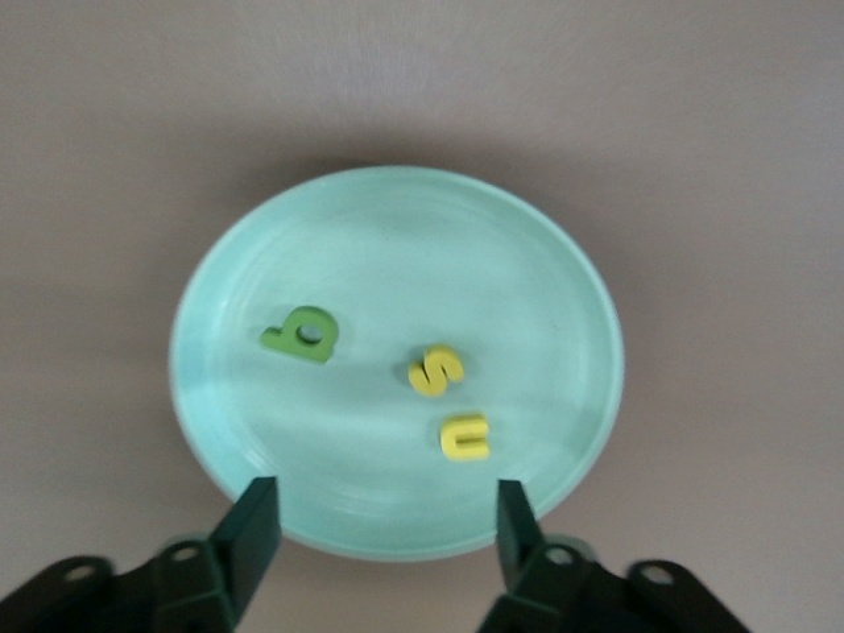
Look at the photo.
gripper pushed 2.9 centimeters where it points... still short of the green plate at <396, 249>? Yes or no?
yes

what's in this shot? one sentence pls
A pale turquoise plate holding one green and two yellow letter-shaped pieces sits on a plain greyish surface, with two black gripper fingers at the bottom edge.

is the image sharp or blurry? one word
Blurry

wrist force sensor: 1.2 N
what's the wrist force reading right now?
1.2 N

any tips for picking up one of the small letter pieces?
Pinch gently by opposite edges

